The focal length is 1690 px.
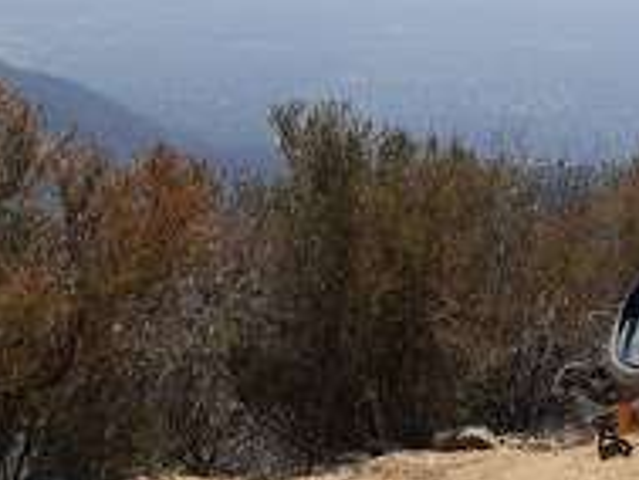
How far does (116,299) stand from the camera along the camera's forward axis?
28.5ft

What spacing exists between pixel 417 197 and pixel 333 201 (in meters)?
0.47

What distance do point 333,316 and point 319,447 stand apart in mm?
746

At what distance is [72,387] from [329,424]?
1.79 metres

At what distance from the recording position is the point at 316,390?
397 inches

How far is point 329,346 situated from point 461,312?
758mm

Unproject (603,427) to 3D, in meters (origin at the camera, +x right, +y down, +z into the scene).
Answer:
(1.21, 0.82, 7.34)

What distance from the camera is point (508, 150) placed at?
41.6 feet

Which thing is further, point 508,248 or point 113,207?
point 508,248

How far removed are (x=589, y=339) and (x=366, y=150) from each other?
69.5 inches

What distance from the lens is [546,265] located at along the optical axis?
34.4 feet

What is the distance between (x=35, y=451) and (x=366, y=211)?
216 cm

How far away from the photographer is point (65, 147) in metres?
9.23

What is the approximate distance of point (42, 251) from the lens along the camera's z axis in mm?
8762

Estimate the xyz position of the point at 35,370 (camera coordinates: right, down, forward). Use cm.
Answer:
(-120, 58, 840)

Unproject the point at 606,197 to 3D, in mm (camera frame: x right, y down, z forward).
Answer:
(2056, -300, 12307)

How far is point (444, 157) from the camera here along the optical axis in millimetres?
10954

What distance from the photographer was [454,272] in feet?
32.8

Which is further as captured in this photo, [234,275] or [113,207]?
[234,275]

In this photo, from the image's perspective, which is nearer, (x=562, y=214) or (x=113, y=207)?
(x=113, y=207)

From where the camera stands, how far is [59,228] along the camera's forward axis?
8948 mm
